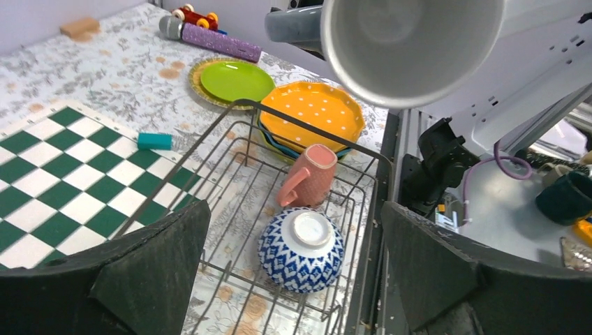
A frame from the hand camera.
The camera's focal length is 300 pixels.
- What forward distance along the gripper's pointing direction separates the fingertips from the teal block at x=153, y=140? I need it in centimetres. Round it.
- 26 cm.
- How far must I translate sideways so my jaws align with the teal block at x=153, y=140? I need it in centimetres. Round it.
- 23 cm left.
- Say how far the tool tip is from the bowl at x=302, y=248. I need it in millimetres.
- 214 mm.
